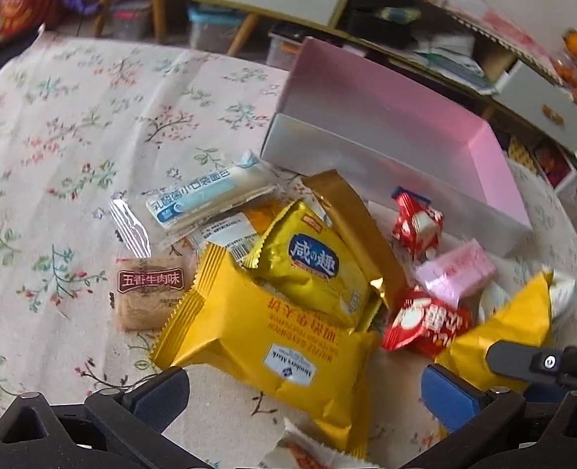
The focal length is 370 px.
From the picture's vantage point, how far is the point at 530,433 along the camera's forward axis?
0.230ft

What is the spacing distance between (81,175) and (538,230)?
46.7 cm

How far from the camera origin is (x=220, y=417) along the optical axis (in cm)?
16.4

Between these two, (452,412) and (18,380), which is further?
(18,380)

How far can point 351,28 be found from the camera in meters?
0.879

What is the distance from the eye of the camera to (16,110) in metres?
0.247

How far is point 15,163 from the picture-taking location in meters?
0.217

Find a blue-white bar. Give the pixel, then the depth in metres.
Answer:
(203,195), 0.219 metres

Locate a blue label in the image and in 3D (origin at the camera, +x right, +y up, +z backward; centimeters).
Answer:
(312, 260), at (1.3, -1.4, -20.2)

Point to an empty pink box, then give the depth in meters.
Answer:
(386, 110), 0.403 meters

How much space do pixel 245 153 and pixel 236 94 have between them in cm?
8.8

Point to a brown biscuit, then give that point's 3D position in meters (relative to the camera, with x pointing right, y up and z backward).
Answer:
[151, 294], at (-0.068, -0.028, -0.174)

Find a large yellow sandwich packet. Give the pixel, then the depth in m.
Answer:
[268,339], 0.151 m

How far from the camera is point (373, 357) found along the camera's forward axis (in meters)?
0.203

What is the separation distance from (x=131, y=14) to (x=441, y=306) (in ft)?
3.599

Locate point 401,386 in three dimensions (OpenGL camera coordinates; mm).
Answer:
(66, -88, -196)

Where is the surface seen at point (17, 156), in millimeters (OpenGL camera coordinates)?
(-204, 66, -221)

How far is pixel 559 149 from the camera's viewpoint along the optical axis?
1205mm

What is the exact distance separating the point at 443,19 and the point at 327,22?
0.333 meters

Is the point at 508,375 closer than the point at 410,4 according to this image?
Yes

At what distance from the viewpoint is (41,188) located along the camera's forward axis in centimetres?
21.2

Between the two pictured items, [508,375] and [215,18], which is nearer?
[508,375]
